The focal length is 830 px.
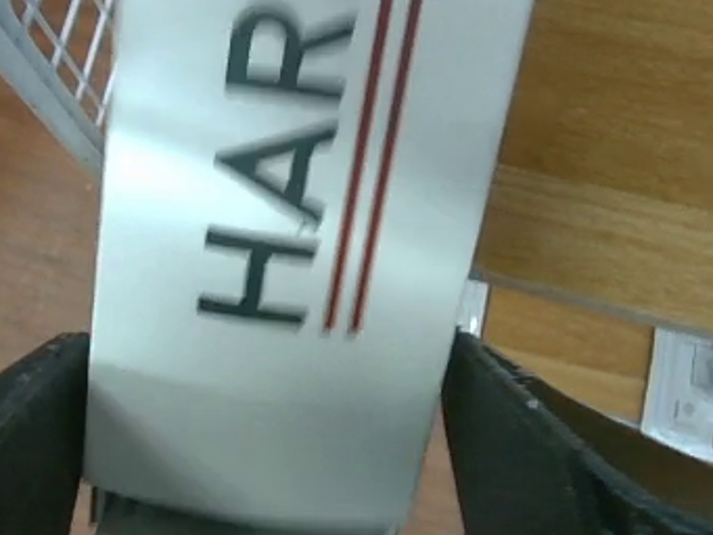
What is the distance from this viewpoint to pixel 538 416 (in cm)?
10.4

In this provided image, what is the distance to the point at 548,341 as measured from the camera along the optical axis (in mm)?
395

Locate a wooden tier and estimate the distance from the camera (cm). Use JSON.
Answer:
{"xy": [674, 51], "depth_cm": 17.0}

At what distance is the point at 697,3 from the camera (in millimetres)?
172

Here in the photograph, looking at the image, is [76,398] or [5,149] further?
[5,149]

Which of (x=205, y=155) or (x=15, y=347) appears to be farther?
(x=15, y=347)

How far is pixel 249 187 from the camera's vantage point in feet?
0.39

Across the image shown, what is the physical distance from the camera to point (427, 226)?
12.1 centimetres

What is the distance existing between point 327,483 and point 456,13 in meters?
0.07

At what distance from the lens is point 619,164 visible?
0.17 m

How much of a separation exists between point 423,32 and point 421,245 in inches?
1.19

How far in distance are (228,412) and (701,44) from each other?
11.9 centimetres

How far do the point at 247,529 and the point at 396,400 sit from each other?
0.109 ft

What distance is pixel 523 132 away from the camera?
0.551ft

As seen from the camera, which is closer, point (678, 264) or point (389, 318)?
point (389, 318)

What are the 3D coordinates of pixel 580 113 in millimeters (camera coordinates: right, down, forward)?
(44, -31, 168)

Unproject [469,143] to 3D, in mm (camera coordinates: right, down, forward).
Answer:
(16, -18, 118)

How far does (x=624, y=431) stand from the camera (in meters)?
0.10
